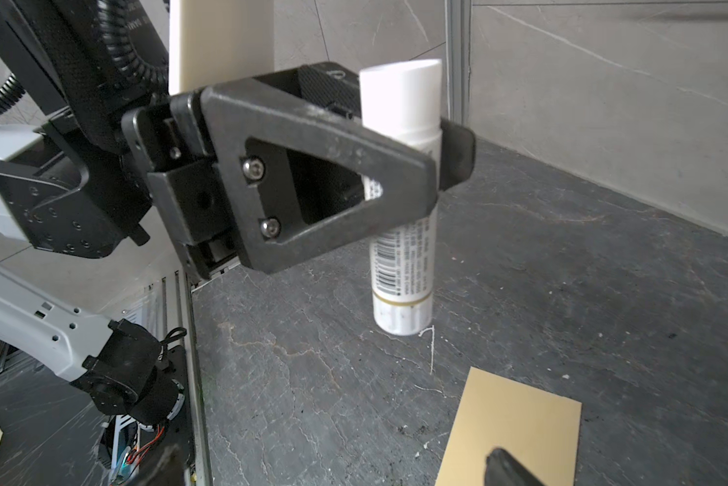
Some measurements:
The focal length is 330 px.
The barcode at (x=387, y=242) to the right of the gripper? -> yes
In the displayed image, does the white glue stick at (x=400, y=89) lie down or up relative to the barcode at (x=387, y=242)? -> up
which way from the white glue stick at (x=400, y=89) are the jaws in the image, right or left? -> left
